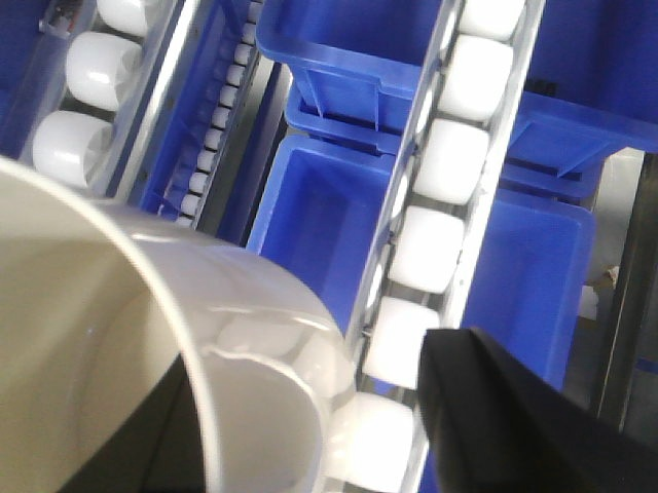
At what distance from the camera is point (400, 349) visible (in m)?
0.192

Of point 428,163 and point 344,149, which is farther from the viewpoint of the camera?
point 344,149

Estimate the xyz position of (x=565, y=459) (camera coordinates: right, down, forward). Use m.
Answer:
(0.032, 0.031, 0.070)

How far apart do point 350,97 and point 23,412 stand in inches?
16.12

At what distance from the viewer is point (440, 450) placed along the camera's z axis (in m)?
0.099

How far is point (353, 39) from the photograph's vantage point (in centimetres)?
57.8

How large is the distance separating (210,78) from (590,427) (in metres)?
0.726

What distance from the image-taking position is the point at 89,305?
0.610 feet

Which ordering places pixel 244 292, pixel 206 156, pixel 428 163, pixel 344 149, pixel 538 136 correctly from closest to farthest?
1. pixel 244 292
2. pixel 428 163
3. pixel 538 136
4. pixel 344 149
5. pixel 206 156

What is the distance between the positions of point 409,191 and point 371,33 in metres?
0.425

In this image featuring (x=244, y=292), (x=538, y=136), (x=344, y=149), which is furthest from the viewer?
(x=344, y=149)

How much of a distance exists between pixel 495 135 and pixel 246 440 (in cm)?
16.3

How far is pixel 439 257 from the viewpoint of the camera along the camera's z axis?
7.76 inches

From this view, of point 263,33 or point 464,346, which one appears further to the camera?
point 263,33

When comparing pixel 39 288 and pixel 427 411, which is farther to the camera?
pixel 39 288

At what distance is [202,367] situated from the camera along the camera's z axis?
8.0cm

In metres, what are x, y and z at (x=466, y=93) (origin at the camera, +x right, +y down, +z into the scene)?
(0.056, -0.056, 0.210)

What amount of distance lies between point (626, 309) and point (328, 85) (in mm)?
553

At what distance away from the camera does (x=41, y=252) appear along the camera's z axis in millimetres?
159

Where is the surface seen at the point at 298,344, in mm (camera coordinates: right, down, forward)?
(-7, 25, 114)

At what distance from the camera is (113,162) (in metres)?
0.210

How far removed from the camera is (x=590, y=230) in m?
0.538
